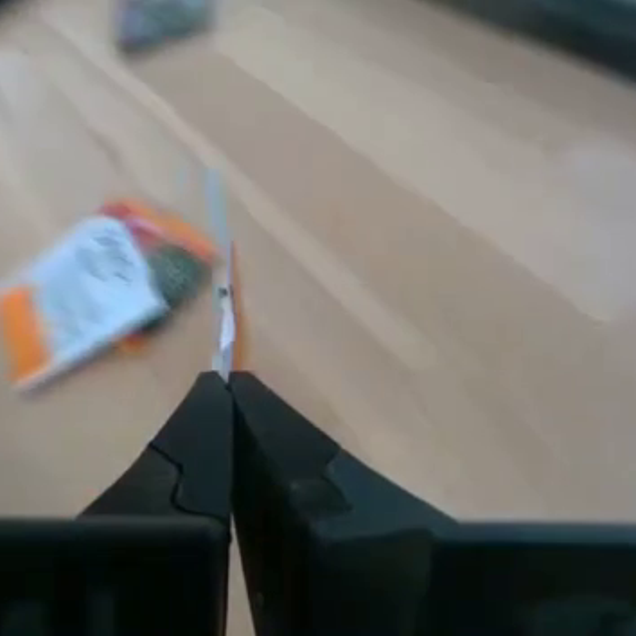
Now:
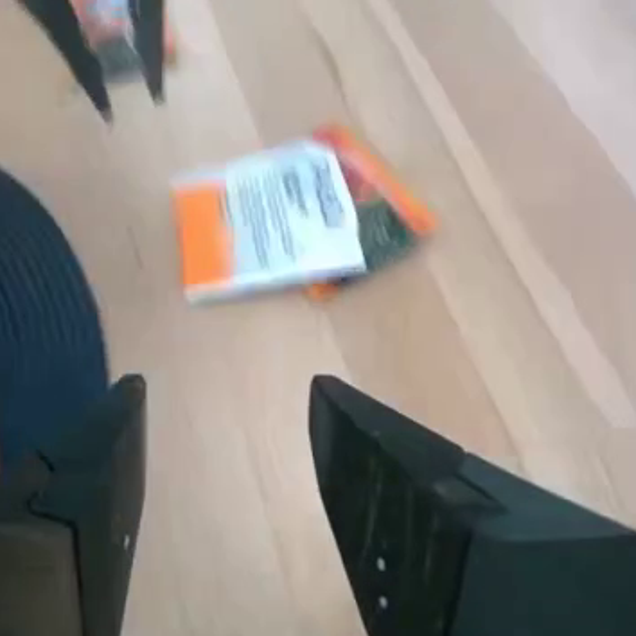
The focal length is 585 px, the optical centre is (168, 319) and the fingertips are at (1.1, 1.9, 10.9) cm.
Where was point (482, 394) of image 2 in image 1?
[303, 381]
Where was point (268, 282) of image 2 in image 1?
[84, 351]
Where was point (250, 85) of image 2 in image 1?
[43, 192]
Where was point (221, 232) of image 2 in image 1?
[37, 322]
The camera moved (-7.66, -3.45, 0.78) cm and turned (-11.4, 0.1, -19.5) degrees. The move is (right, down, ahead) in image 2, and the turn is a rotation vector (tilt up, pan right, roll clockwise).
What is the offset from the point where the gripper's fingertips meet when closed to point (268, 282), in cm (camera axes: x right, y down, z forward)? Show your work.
Match in image 1: (84, 351)
Lens distortion: small
Corrected for the turn = (84, 351) rotated by (11.4, -0.1, 19.5) degrees = (96, 206)
Shift in x = 96 − 268 = -172 px
Pixels from centre = 96 − 168 = -72 px
Depth = (focal length × move right − pixels from centre × move ahead) / shift = (585 × (-7.66) − (-72) × 0.78) / (-172) = (-4481.1 − (-56.16)) / (-172) = -4424.94 / (-172) = 25.7 cm
Right of the camera = (x − centre x) × depth / focal length = (268 − 168) × 25.7 / 585 = 4.4 cm
Down from the camera = (y − centre y) × depth / focal length = (282 − 319) × 25.7 / 585 = -1.6 cm
Offset = (right, down, depth) − fingertips = (4.4, -1.6, 25.7) − (1.1, 1.9, 10.9) = (3.3, -3.5, 14.8) cm
Is that point where the fingertips would close? no
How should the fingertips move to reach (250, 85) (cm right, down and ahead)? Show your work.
Match in image 1: (43, 192)
Lens distortion: small
Corrected for the turn = (43, 192) rotated by (11.4, -0.1, 19.5) degrees = (107, 27)
Shift in x = 107 − 250 = -143 px
Pixels from centre = 107 − 168 = -61 px
Depth = (focal length × move right − pixels from centre × move ahead) / shift = (585 × (-7.66) − (-61) × 0.78) / (-143) = (-4481.1 − (-47.58)) / (-143) = -4433.52 / (-143) = 31.0 cm
Right of the camera = (x − centre x) × depth / focal length = (250 − 168) × 31.0 / 585 = 4.3 cm
Down from the camera = (y − centre y) × depth / focal length = (85 − 319) × 31.0 / 585 = -12.4 cm
Offset = (right, down, depth) − fingertips = (4.3, -12.4, 31.0) − (1.1, 1.9, 10.9) = (3.2, -14.3, 20.1) cm
Is that point where the fingertips would close? no
